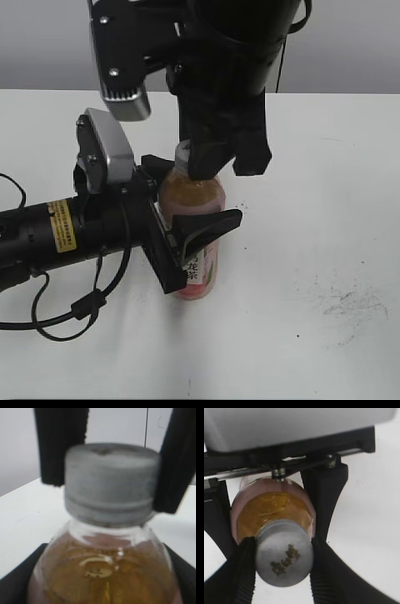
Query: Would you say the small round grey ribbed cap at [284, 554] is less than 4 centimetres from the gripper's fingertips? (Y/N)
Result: Y
